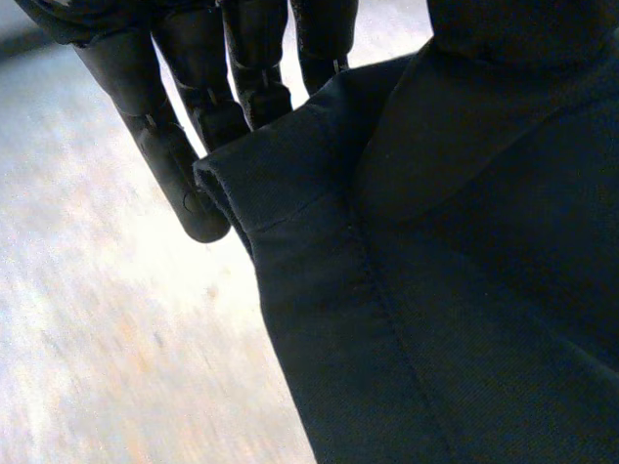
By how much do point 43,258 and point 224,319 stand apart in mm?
296

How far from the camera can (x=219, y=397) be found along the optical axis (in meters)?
0.49

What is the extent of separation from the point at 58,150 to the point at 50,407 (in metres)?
0.42

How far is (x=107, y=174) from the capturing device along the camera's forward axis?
63.3cm

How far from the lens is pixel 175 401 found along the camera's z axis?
0.49 meters

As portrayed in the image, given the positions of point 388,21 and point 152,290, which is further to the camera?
point 388,21

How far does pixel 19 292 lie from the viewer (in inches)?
21.68

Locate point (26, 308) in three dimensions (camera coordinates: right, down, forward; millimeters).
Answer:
(-402, 109, 541)

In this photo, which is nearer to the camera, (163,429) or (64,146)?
(163,429)

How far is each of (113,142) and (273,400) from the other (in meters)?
0.50

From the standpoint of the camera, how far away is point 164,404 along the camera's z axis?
489 millimetres

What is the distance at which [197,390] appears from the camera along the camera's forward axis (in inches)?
19.52

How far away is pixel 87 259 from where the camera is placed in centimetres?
57.0

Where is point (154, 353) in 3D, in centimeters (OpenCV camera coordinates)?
(-21.0, 16.4, 51.4)

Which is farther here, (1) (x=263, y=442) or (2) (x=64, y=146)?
(2) (x=64, y=146)

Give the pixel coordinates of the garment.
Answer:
[436,291]

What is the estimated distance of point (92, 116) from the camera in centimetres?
68.6

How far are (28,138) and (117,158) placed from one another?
0.17 meters
